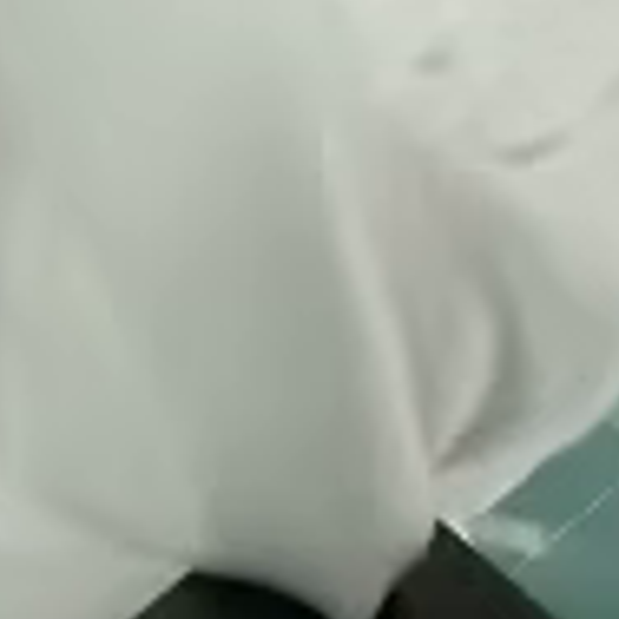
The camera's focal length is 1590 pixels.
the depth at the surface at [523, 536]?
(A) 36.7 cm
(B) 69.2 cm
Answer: A
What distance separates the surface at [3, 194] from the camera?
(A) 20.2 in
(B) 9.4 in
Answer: B
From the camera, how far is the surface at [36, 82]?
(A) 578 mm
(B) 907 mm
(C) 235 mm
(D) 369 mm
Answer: C
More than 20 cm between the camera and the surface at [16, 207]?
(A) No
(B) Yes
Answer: B
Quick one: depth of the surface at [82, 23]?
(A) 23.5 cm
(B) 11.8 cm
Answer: A
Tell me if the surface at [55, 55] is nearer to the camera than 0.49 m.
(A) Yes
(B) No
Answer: A
